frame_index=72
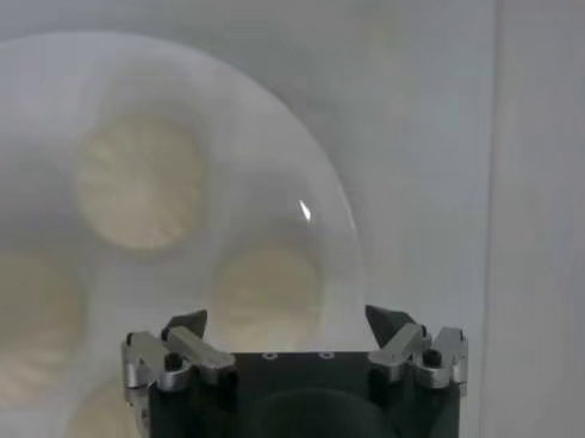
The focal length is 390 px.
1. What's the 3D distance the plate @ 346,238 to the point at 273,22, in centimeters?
I get 16.9 cm.
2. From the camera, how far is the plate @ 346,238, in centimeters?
29.6 cm, roughly.
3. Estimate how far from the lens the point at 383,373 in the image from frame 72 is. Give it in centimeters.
Maybe 14.9 cm.
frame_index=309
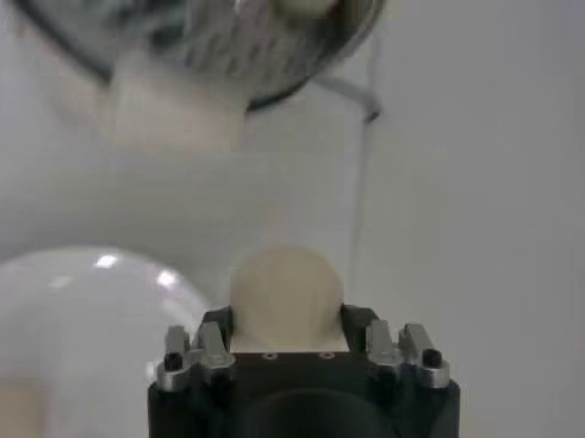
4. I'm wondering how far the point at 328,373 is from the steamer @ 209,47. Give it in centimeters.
Around 26.5 cm.
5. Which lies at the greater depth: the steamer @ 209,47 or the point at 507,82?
The point at 507,82 is further.
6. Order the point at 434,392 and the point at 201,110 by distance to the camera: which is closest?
The point at 434,392, it seems.
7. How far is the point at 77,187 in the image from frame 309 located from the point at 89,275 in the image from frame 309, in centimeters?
About 8.9 cm apart.
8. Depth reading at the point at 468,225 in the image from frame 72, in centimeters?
About 37.0 cm.
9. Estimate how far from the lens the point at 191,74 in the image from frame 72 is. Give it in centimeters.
I'd say 24.4 cm.
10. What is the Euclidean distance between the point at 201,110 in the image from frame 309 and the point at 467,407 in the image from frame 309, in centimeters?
Estimated: 64.1 cm.
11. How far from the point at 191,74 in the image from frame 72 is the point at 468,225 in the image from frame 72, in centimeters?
Close to 27.6 cm.
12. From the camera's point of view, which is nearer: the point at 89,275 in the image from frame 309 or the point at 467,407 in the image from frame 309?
It's the point at 89,275 in the image from frame 309.
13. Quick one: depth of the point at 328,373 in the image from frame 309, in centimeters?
Maybe 15.0 cm.
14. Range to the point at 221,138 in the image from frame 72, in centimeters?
Around 26.0 cm.
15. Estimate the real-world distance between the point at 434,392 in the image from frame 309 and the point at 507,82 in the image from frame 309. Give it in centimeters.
About 72.9 cm.
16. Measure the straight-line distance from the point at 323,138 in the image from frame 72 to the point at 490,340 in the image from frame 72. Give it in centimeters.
The distance is about 25.3 cm.
